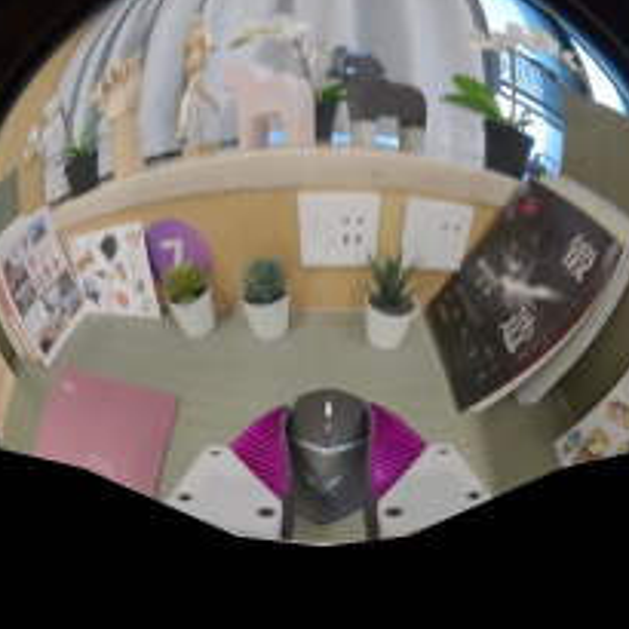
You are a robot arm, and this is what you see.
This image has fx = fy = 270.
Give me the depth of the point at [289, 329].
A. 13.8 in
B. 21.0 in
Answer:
A
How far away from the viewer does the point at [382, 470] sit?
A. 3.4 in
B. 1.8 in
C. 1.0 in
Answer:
A
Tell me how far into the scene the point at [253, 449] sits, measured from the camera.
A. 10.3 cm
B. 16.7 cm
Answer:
A
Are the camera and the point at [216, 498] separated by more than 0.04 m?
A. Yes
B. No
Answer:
A
